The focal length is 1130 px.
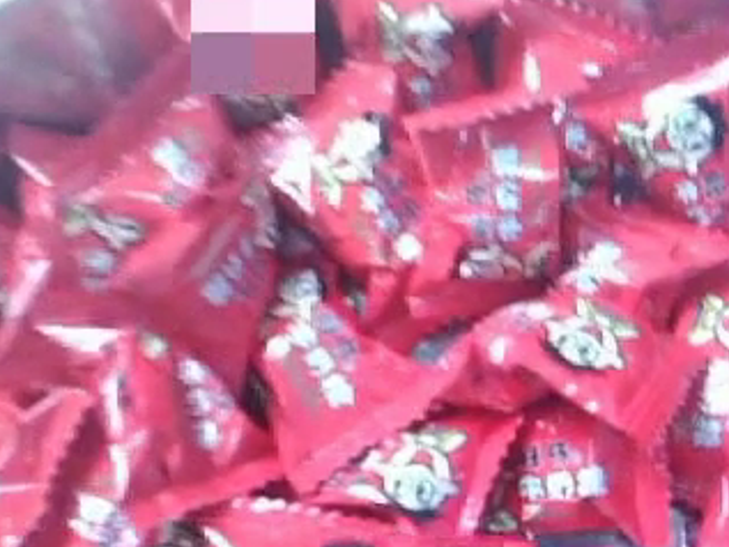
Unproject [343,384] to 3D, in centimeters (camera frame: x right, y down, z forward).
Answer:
(-0.3, 1.8, 18.5)

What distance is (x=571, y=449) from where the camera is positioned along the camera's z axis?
6.85 inches

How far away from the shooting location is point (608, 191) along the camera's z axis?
0.636ft

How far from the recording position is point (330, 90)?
0.649 ft

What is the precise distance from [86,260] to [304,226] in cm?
3.6

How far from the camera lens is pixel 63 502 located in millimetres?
184

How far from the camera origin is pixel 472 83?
0.632ft

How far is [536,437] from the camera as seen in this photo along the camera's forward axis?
17.7 centimetres

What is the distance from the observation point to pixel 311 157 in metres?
0.196

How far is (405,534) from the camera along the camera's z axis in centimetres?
17.1

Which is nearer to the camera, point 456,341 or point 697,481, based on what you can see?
point 697,481

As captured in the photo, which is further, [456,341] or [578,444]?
[456,341]

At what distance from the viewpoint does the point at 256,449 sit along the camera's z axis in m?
0.187

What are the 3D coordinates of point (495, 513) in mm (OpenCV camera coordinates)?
(21, 38, 178)

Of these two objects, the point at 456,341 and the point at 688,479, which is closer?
the point at 688,479

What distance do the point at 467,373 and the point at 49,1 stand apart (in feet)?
0.296

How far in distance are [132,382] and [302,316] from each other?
2.9 centimetres

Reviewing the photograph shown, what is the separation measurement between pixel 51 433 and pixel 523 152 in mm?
87

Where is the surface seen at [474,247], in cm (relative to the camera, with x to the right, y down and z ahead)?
(1.8, -0.4, 18.0)

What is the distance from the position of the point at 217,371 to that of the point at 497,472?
0.155ft

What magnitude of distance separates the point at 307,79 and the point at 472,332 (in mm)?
52
